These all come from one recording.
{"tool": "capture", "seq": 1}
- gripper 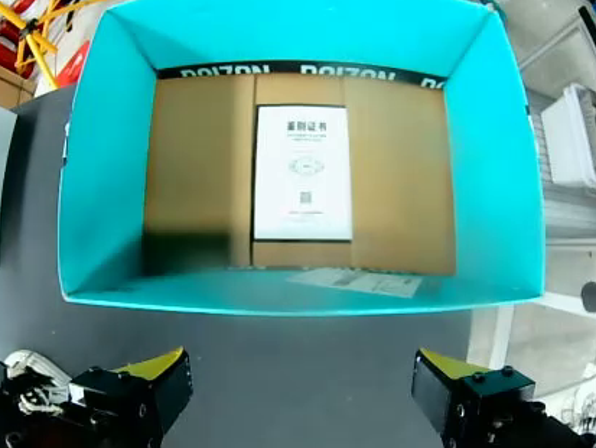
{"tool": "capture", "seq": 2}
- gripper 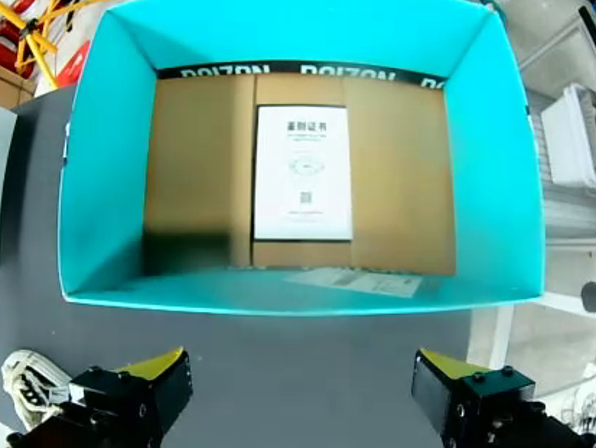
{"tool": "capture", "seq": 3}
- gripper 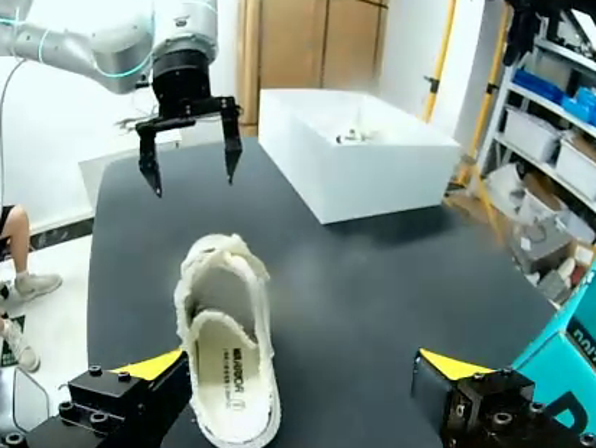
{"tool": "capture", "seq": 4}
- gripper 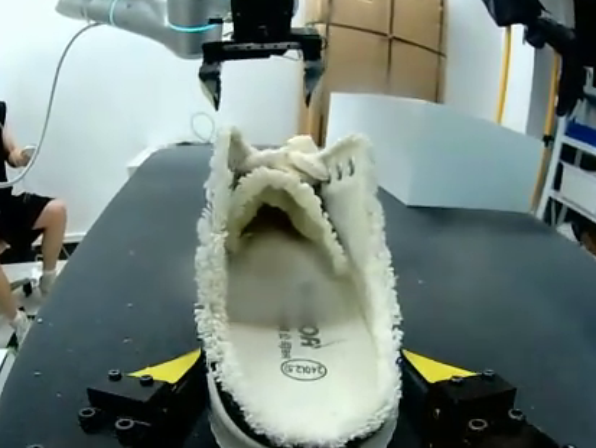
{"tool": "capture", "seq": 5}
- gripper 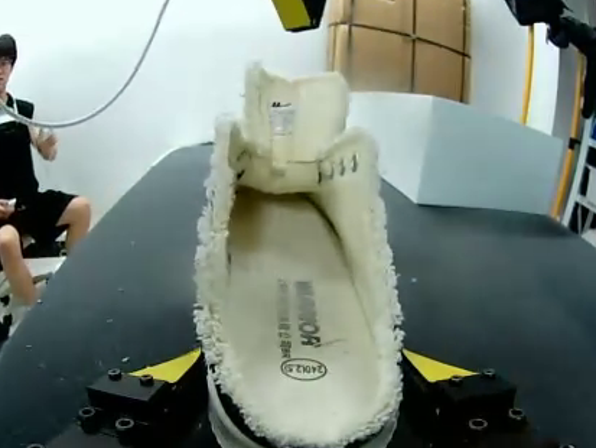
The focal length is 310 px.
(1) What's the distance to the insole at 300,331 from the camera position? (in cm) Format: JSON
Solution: {"value_cm": 12.4}
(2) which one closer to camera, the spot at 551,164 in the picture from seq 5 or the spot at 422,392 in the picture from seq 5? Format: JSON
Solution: {"value": "spot at 422,392 in the picture from seq 5"}
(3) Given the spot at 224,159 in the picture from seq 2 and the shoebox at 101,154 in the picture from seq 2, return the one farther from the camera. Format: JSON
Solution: {"value": "spot at 224,159 in the picture from seq 2"}
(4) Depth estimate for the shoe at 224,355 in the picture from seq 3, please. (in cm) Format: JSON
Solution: {"value_cm": 26.7}
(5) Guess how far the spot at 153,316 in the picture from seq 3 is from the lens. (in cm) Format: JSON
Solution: {"value_cm": 32.8}
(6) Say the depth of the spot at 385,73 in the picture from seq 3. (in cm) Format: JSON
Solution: {"value_cm": 159.8}
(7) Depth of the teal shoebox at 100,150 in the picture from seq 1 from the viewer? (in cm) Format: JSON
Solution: {"value_cm": 24.8}
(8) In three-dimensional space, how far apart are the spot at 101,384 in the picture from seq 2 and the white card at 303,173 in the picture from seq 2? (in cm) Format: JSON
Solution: {"value_cm": 31.1}
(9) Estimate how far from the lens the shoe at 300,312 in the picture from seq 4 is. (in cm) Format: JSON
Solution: {"value_cm": 13.8}
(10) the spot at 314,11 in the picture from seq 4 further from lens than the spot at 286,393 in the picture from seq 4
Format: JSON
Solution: {"value": true}
